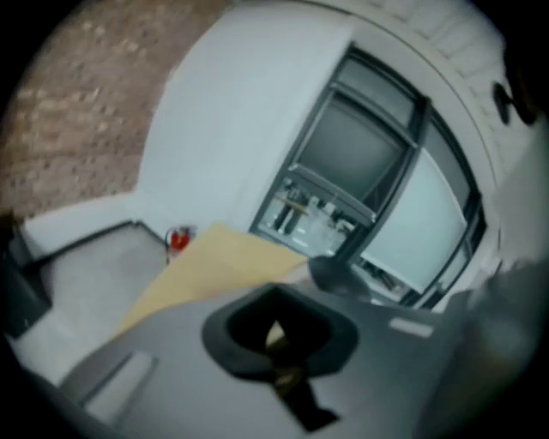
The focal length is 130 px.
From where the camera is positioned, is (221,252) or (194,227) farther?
(194,227)

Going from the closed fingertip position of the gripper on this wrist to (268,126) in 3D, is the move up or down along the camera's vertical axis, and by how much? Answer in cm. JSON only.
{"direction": "up", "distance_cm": 52.9}

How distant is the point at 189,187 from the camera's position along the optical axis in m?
0.707

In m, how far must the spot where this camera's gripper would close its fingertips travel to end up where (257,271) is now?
0.292

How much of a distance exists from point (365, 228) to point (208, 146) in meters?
1.294

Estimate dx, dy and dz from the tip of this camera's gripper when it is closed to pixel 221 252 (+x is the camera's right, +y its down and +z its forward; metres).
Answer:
(-0.172, 0.047, 0.259)

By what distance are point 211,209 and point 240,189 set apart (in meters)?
0.232

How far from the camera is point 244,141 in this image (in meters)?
0.606

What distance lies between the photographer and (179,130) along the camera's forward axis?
0.587 metres

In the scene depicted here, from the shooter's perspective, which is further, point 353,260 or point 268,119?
point 353,260

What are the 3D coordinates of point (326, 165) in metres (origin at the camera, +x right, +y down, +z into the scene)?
(0.450, -0.479, 1.060)

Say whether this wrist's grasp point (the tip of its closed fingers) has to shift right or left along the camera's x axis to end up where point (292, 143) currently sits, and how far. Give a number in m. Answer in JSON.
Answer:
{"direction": "right", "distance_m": 0.100}

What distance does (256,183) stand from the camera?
668mm

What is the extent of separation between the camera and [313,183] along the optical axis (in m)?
0.898

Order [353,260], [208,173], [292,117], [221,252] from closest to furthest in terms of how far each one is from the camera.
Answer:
[221,252]
[292,117]
[208,173]
[353,260]

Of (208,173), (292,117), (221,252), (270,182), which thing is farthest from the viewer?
(270,182)

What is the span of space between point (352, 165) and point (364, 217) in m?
0.483

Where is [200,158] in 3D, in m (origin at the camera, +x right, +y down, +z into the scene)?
(-0.437, -0.357, 0.646)

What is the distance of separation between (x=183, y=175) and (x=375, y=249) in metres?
1.608

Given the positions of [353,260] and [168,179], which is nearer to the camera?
[168,179]

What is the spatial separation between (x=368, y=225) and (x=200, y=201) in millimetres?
1252

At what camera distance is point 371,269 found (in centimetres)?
226.3

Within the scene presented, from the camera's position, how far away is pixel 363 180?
1039 millimetres

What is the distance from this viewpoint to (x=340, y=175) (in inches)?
41.98

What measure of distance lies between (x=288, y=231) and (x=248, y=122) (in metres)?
1.878

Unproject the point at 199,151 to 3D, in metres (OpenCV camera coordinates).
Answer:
(-0.441, -0.395, 0.633)

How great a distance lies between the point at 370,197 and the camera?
104.8 centimetres
